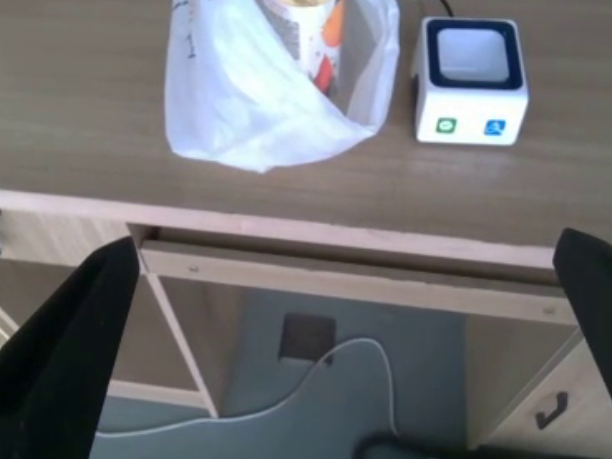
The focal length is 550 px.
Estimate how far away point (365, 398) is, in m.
1.135
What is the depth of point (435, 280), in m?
0.566
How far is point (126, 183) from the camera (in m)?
0.511
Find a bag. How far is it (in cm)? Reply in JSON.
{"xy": [251, 116], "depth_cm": 44.1}
